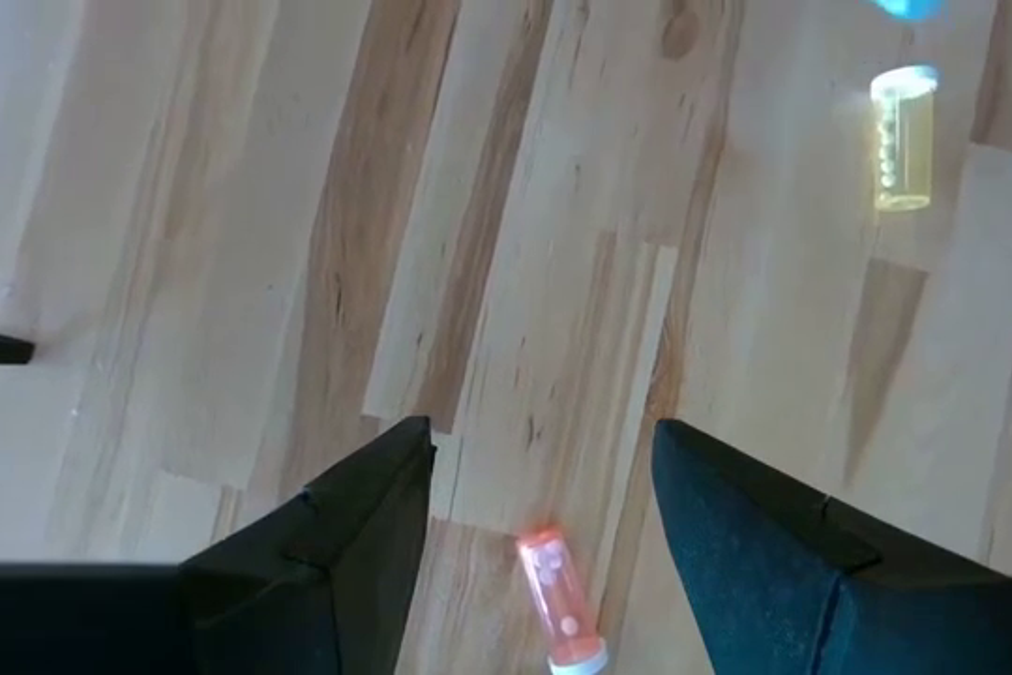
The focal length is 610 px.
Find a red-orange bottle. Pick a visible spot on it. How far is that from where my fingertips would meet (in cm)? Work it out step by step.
Where the fingertips would meet: pixel (555, 448), depth ≈ 11.0 cm
Red-orange bottle: pixel (559, 600), depth ≈ 28.8 cm
Forward = object depth - fingertip depth = 28.8 - 11.0 = 17.8 cm
Right of the fingertips ≈ 1.9 cm
Down from the fingertips ≈ 10.4 cm
Total distance = sqrt(forward^2 + right^2 + down^2) = sqrt(17.8^2 + 1.9^2 + 10.4^2) = 20.7 cm
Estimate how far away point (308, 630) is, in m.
0.051
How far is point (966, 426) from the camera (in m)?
0.299
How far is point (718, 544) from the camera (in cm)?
8.2
